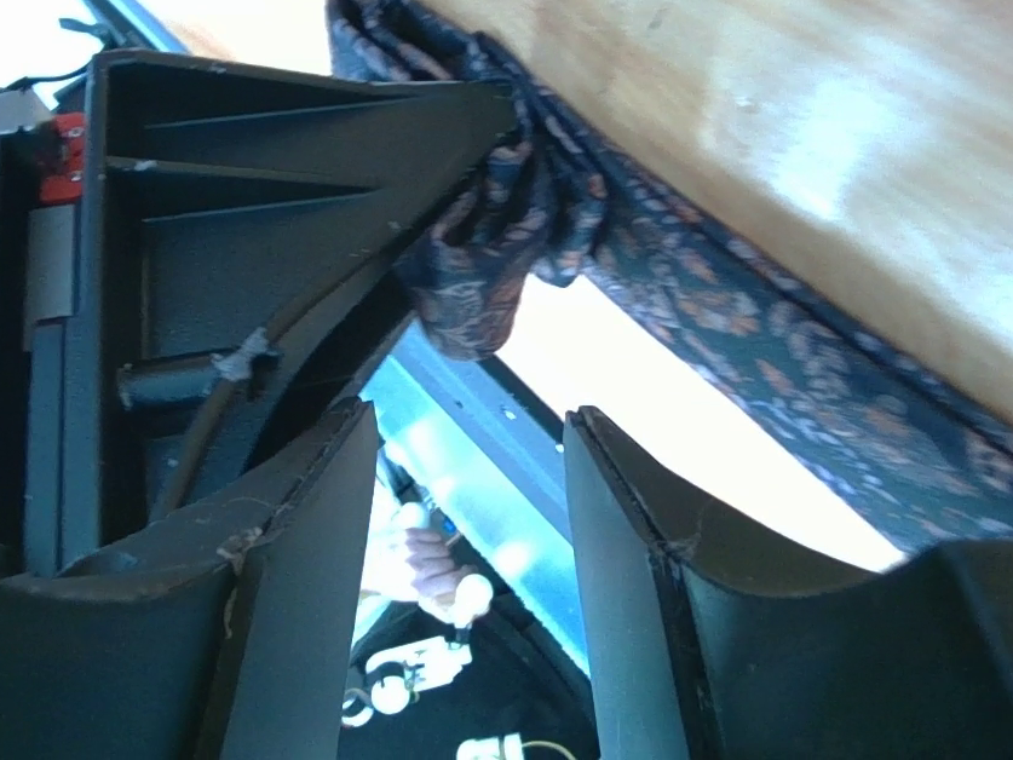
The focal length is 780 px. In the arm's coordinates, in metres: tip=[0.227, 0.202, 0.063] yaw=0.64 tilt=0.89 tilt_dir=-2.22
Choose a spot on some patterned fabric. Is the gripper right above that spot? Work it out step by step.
Patterned fabric: pixel (567, 213)
Going straight down, the gripper lands at: (636, 272)
Gap right in the image ~ -0.017 m
Gap up in the image ~ 0.007 m
Image right, in the arm's axes = (cos(yaw), sin(yaw)) = (cos(0.64), sin(0.64)) = (0.802, 0.597)
Image up, in the arm's axes = (-sin(yaw), cos(yaw)) = (-0.597, 0.802)
Move = gap right * image right + gap up * image up = -0.017 * (0.802, 0.597) + 0.007 * (-0.597, 0.802) = (-0.018, -0.005) m
Target = tip + move = (0.227, 0.202) + (-0.018, -0.005) = (0.209, 0.197) m
Length of the move = sqrt((-0.018)**2 + (-0.005)**2) = 0.019 m
Lined up (within 0.02 m)? 0.019 < 0.02, so yes
